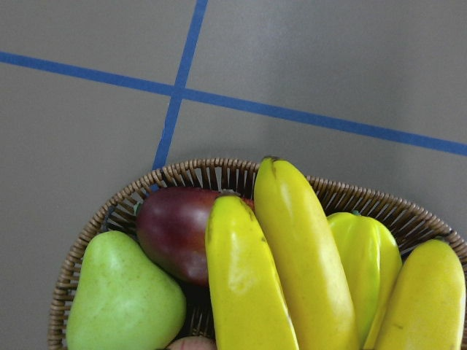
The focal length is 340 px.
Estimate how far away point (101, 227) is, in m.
0.241
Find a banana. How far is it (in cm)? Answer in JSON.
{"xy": [252, 319], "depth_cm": 16.3}
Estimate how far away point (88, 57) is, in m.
0.305
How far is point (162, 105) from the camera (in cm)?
29.7
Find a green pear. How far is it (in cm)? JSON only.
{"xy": [128, 305], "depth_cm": 20.0}
